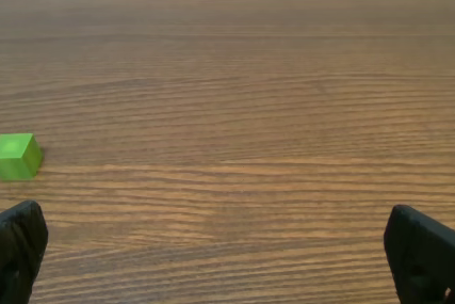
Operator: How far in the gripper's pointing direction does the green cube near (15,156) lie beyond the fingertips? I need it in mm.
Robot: 144 mm
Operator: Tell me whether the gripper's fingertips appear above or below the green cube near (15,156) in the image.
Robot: below
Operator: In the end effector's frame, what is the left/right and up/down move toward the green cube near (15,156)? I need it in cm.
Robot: left: 15.5 cm, down: 8.0 cm
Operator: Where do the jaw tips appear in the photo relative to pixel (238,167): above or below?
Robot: below
